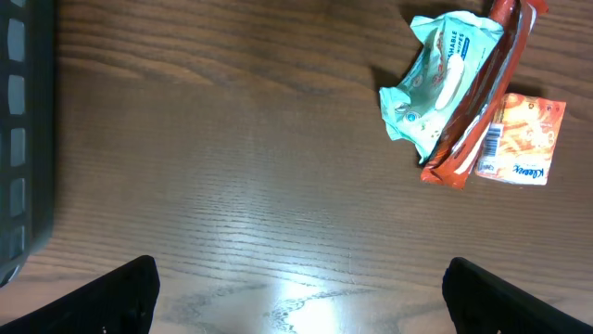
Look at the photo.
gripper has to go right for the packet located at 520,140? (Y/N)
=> Y
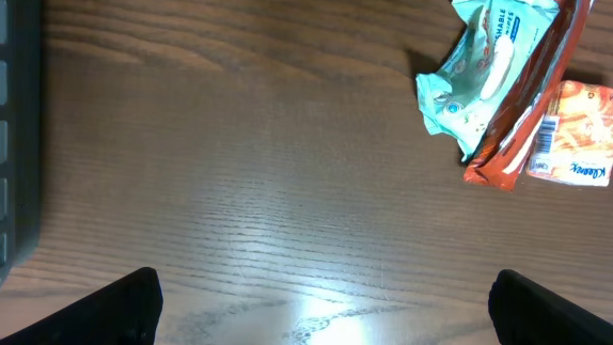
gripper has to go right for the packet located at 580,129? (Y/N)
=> Y
